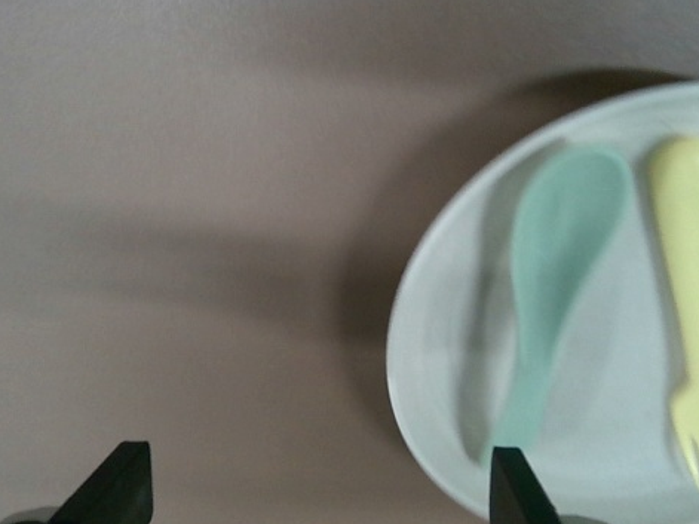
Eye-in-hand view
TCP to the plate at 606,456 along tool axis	0.10 m.
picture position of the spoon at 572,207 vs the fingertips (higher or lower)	Higher.
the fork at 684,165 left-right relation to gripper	Right.
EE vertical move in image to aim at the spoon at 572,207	Up.
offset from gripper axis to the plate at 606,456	Right 0.13 m / down 0.04 m.
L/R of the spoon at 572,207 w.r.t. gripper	Right.
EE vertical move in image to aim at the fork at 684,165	Up.
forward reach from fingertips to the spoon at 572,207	0.05 m.
